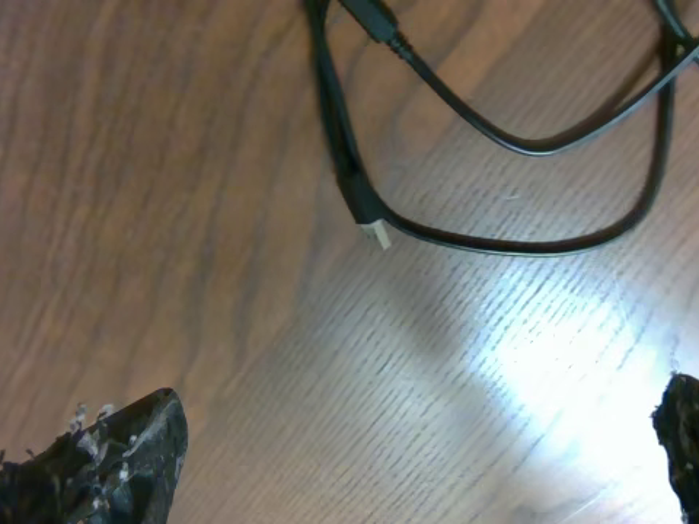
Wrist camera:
measured fingertip distance to the small plug at (366, 201) - 11.9 centimeters.
